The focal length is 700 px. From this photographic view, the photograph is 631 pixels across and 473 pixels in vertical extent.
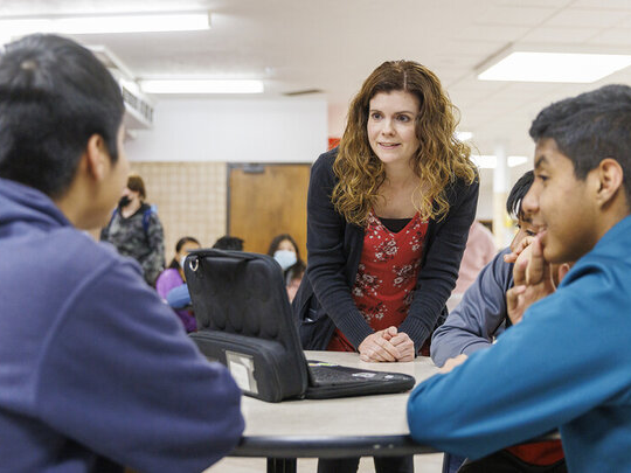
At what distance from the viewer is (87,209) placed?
0.94 m

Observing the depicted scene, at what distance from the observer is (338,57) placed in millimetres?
7315

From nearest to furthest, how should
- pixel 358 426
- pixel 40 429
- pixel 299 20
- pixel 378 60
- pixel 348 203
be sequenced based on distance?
pixel 40 429, pixel 358 426, pixel 348 203, pixel 299 20, pixel 378 60

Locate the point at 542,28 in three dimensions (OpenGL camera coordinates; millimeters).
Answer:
(1973, 1806, -6057)

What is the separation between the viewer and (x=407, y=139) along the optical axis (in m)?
1.99

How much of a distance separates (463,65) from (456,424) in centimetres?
686

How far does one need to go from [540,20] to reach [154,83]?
461 cm

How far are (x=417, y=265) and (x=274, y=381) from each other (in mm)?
948

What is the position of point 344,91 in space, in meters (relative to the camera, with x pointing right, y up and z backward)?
(0.37, 1.85, -8.94)

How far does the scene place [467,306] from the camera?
67.4 inches

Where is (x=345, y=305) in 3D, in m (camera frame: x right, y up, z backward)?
(0.08, -0.19, -1.90)

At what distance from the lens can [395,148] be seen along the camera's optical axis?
1984 millimetres

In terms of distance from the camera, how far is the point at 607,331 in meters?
0.86

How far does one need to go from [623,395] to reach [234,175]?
28.4ft

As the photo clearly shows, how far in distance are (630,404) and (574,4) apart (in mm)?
5241

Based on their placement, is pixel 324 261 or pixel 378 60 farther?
pixel 378 60

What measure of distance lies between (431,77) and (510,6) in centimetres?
394

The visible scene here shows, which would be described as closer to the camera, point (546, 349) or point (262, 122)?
point (546, 349)

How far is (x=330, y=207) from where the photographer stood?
6.56 ft

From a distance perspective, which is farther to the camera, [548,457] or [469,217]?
[469,217]

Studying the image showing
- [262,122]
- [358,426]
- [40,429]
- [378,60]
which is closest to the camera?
[40,429]

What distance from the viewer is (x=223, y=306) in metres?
1.32

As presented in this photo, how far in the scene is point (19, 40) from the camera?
35.9 inches
